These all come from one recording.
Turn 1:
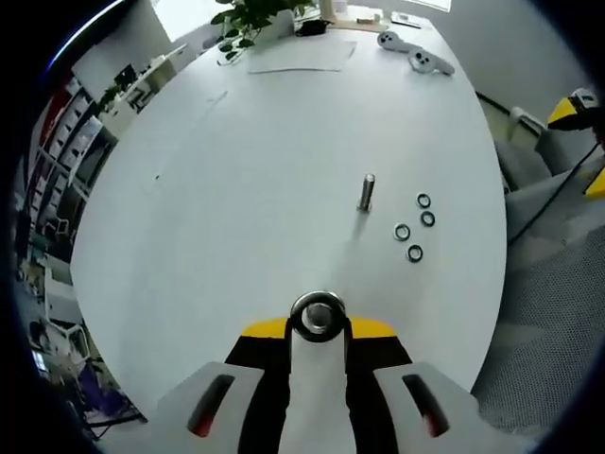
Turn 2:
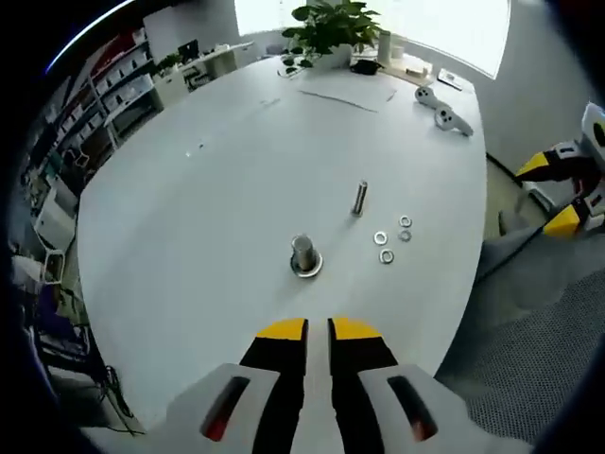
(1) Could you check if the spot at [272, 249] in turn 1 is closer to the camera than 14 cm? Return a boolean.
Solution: False
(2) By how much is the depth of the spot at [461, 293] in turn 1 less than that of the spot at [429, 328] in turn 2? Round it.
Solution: 3 cm
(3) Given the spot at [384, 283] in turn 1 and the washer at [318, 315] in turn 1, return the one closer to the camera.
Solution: The washer at [318, 315] in turn 1
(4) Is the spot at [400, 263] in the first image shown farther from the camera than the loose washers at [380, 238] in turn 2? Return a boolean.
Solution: False
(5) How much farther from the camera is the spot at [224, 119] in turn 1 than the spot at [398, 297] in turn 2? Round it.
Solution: 9 cm
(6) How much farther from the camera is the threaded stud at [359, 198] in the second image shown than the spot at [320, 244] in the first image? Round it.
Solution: 4 cm
